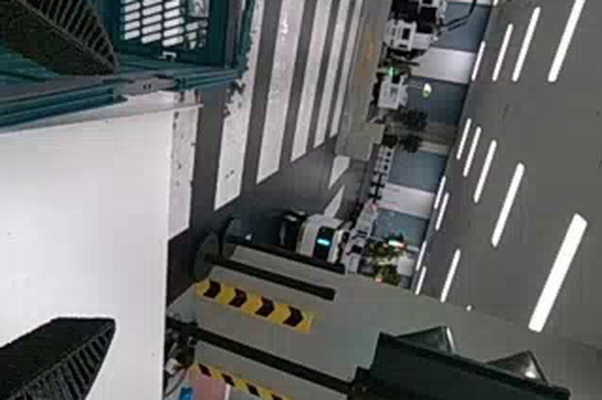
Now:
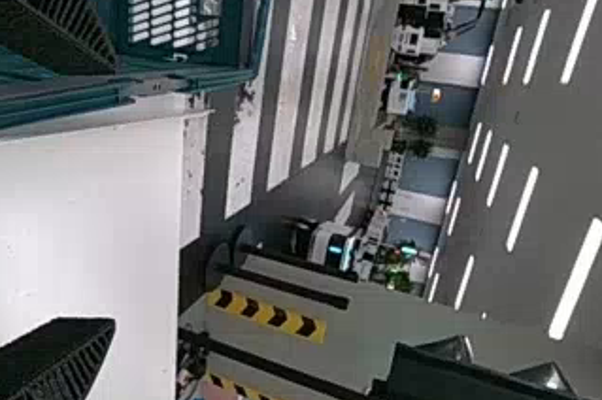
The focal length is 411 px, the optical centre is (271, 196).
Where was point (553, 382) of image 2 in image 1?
[529, 370]
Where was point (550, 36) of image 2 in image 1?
[539, 34]
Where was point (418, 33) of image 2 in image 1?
[410, 27]
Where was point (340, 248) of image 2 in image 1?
[329, 240]
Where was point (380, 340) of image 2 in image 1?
[365, 330]
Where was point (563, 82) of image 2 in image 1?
[550, 80]
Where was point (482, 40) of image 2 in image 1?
[473, 36]
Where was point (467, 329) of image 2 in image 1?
[449, 320]
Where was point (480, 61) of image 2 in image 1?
[471, 57]
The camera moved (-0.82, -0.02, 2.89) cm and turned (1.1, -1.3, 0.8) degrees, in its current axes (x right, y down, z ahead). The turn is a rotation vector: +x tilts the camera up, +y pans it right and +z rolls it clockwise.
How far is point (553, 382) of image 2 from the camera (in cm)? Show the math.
In image 1: (529, 370)
Lens distortion: small
Without the rotation = (529, 370) rotated by (-1.1, 1.3, -0.8) degrees = (547, 378)
Shift in x = 547 - 553 = -6 px, too small to triangulate
Estimated depth ≈ 161.2 cm
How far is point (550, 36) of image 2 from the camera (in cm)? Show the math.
In image 1: (539, 34)
Lens distortion: small
Without the rotation = (539, 34) rotated by (-1.1, 1.3, -0.8) degrees = (548, 37)
Shift in x = 548 - 550 = -2 px, too small to triangulate
Estimated depth ≈ 647.3 cm
